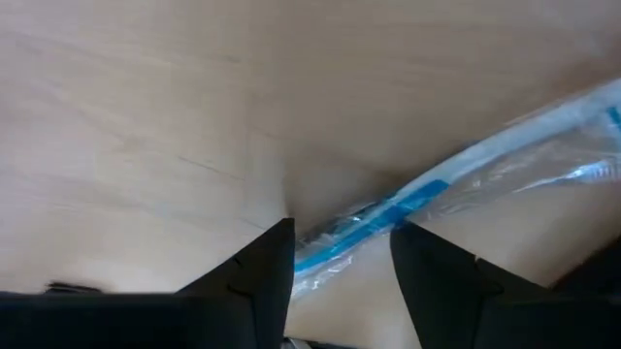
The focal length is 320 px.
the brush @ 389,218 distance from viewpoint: 10.6 centimeters
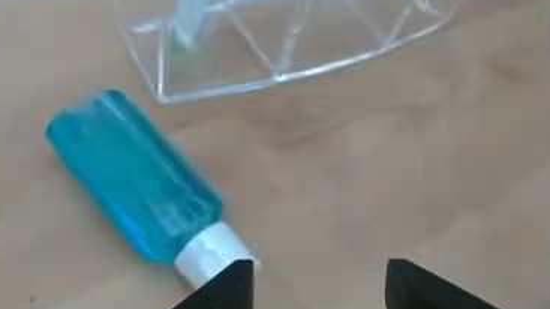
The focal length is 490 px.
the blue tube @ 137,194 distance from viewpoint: 16.2 centimeters
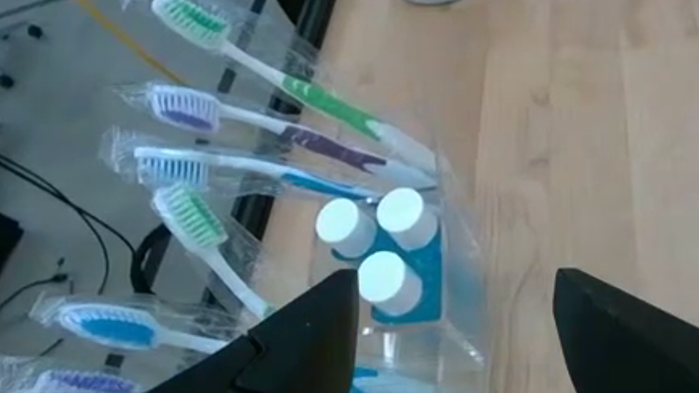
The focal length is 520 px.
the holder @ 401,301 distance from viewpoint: 21.6 centimeters
